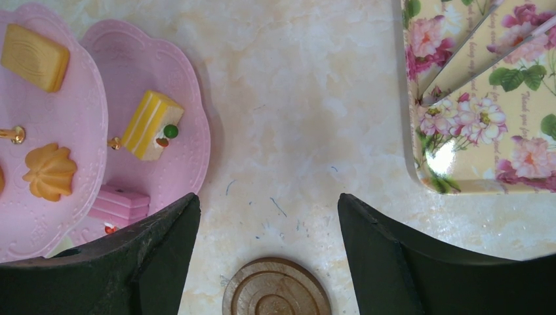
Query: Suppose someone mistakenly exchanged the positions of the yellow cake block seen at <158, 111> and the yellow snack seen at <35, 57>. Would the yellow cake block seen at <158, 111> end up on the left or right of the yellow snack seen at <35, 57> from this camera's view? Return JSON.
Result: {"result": "left"}
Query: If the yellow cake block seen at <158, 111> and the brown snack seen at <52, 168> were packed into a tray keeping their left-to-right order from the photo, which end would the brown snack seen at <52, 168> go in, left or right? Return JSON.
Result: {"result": "left"}
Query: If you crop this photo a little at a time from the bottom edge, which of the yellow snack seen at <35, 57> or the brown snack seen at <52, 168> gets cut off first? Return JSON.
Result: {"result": "the brown snack"}
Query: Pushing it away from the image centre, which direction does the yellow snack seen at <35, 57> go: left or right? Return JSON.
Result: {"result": "left"}
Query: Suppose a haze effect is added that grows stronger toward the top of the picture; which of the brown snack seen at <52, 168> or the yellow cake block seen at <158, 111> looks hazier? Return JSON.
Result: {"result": "the yellow cake block"}
